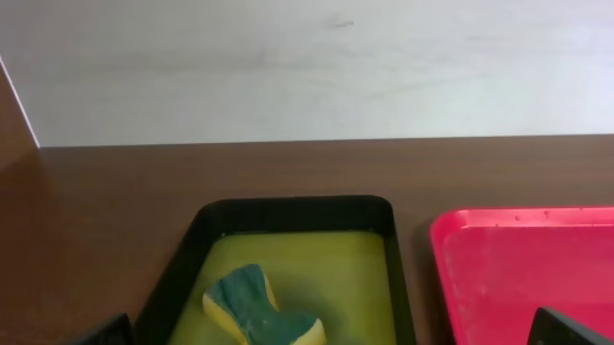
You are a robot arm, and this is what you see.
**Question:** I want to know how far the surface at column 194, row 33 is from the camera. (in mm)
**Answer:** roughly 581 mm

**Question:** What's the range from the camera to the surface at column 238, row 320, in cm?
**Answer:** roughly 28.3 cm

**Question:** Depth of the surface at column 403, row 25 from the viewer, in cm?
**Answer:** roughly 53.9 cm

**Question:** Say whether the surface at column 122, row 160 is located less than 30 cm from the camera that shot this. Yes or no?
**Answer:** no

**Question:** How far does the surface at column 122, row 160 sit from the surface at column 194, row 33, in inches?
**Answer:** roughly 8.5 in

